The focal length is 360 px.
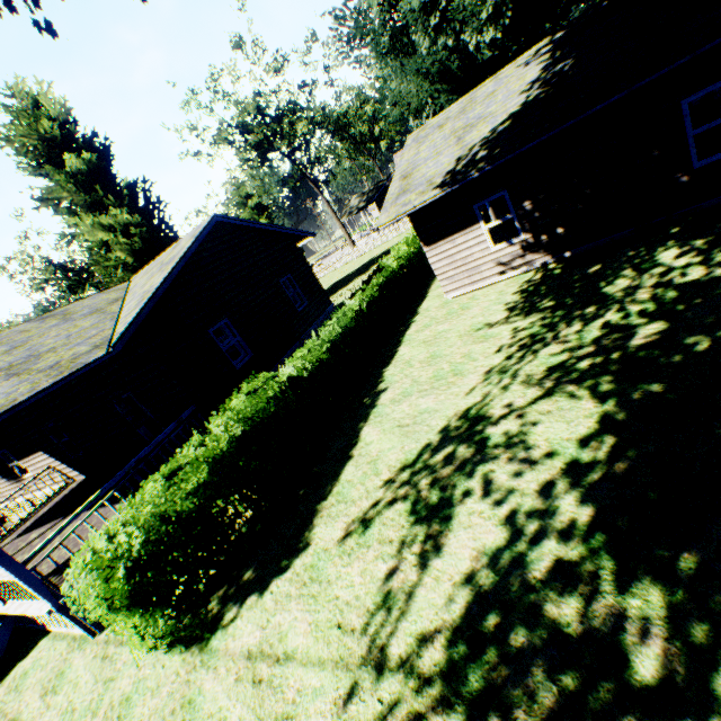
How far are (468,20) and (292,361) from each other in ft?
64.4

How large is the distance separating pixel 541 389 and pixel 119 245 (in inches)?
1009

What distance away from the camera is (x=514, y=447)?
18.8 ft

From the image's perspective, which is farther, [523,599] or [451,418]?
[451,418]

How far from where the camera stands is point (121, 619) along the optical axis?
550 centimetres

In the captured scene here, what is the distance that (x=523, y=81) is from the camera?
37.0 feet

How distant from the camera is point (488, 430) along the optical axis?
6.37m

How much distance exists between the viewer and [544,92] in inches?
388

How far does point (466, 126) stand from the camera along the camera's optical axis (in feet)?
39.3

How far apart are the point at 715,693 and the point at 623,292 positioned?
721 centimetres

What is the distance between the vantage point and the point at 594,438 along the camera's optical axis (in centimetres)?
511

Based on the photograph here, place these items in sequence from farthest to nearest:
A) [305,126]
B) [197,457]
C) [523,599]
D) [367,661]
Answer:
[305,126]
[197,457]
[367,661]
[523,599]

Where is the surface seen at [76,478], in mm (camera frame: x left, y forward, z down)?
(12015, 15227, 4972)

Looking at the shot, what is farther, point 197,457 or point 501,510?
point 197,457

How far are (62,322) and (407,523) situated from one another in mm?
12043

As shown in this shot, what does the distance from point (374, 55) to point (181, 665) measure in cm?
2928

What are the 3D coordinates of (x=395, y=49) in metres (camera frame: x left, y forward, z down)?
(-2.14, 21.78, -18.82)

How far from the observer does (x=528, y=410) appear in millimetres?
6277

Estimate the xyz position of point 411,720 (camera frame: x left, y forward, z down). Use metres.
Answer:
(-0.50, 3.50, 3.49)

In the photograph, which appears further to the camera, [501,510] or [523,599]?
[501,510]

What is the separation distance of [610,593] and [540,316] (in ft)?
21.7

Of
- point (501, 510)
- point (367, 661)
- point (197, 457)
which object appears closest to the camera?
point (367, 661)

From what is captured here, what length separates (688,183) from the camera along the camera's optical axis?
897 centimetres
